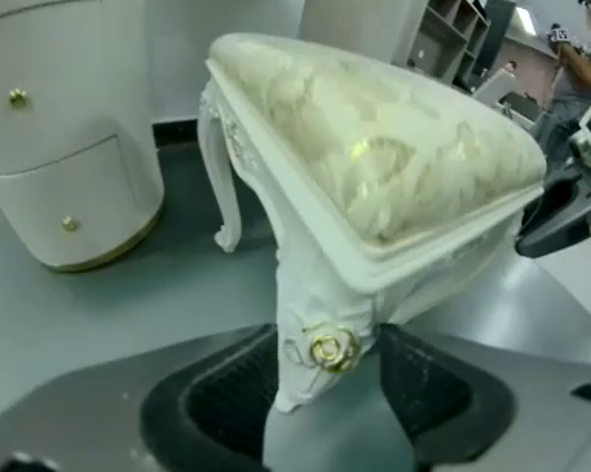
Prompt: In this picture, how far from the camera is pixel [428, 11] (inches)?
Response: About 28.9 inches.

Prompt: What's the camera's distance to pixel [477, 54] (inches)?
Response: Looks like 43.0 inches.

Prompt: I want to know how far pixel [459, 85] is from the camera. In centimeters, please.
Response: Pixel [459, 85] sits about 124.6 centimeters away.

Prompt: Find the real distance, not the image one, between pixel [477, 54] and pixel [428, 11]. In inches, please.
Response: Straight line: 31.6 inches.

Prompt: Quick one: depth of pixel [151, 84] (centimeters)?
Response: Roughly 65.6 centimeters.

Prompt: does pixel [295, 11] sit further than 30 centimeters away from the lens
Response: Yep.

